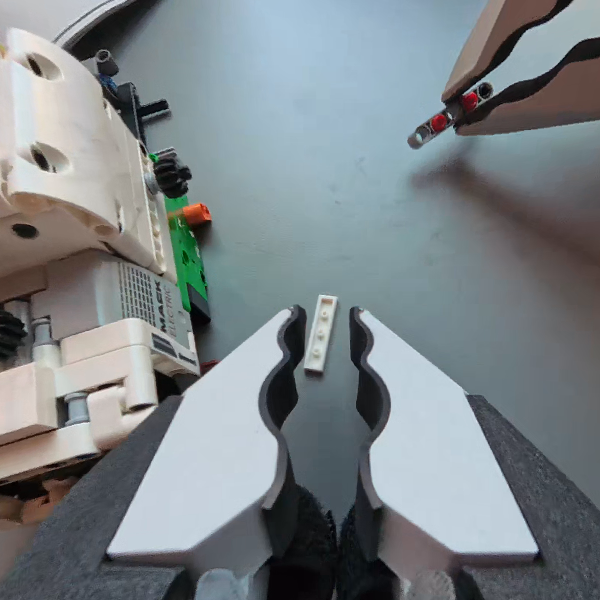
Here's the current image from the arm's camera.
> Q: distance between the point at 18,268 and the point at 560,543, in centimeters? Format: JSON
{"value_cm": 14.4}
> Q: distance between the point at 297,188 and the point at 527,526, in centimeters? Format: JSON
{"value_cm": 16.8}
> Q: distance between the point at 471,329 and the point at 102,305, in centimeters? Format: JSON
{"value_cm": 12.6}
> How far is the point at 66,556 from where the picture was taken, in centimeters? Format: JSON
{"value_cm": 6.1}
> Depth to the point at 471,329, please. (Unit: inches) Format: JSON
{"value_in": 6.1}
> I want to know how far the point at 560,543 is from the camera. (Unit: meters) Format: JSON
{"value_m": 0.057}
